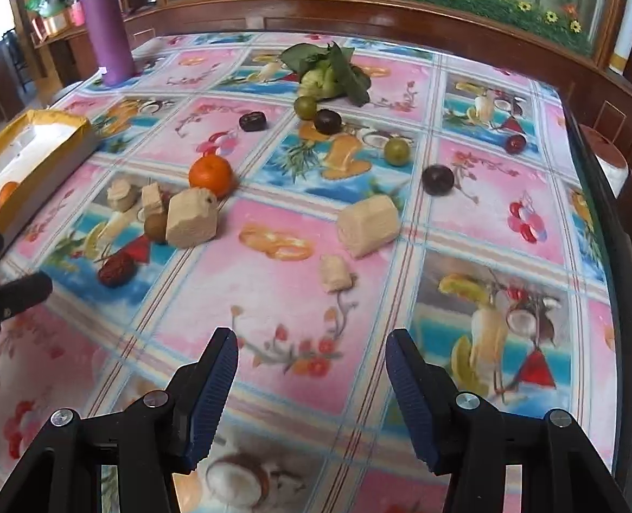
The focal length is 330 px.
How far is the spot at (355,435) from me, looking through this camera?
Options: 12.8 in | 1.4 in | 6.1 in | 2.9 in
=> 6.1 in
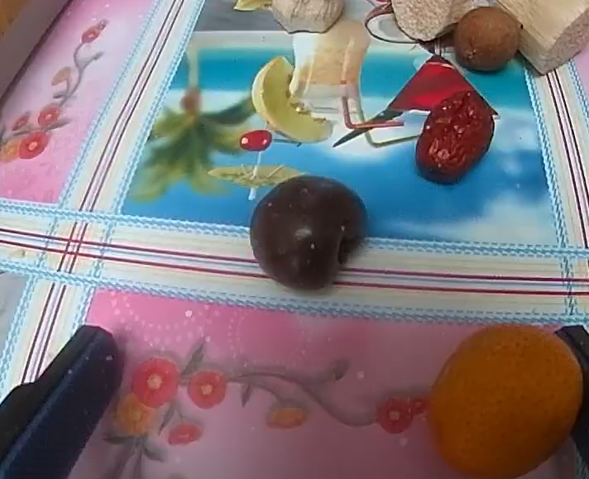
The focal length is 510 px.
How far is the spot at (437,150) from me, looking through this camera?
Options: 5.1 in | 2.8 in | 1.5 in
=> 5.1 in
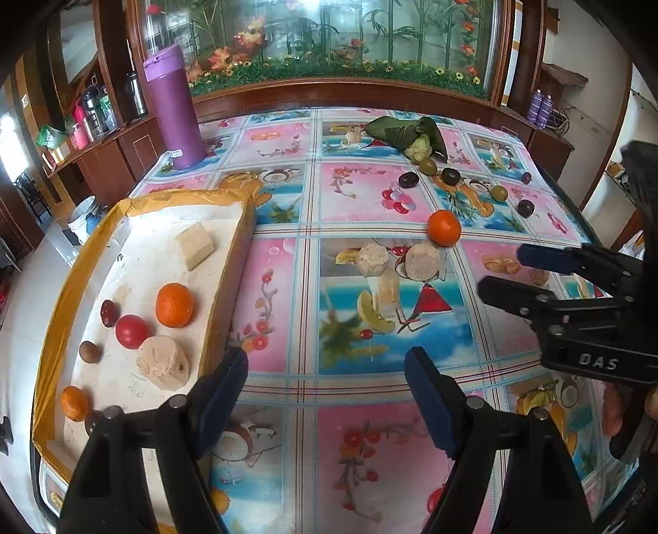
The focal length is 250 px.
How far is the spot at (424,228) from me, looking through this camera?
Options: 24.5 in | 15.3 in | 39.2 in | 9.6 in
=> 9.6 in
